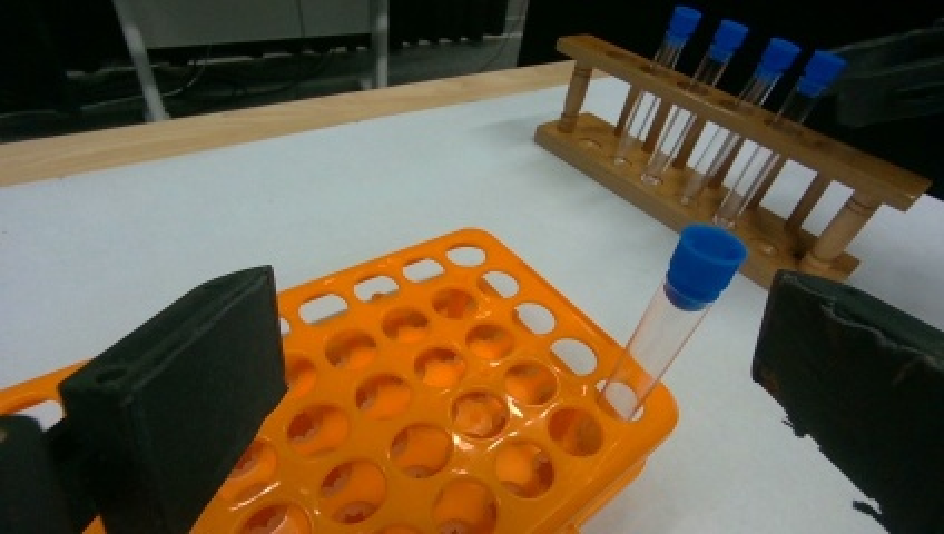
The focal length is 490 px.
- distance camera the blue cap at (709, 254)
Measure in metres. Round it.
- 0.12 m
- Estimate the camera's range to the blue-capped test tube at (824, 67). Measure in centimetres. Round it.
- 26 cm
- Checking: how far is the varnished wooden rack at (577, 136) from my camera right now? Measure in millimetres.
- 396 mm
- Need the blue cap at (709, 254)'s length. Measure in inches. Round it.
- 1 in
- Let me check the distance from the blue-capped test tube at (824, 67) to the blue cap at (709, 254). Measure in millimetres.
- 218 mm
